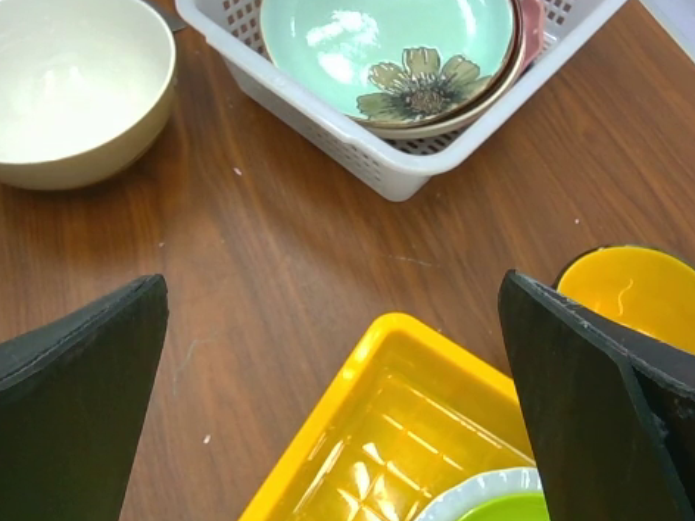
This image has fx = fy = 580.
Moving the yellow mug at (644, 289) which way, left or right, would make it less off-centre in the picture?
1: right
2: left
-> 2: left
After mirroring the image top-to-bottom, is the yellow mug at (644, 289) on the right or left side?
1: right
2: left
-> 1: right
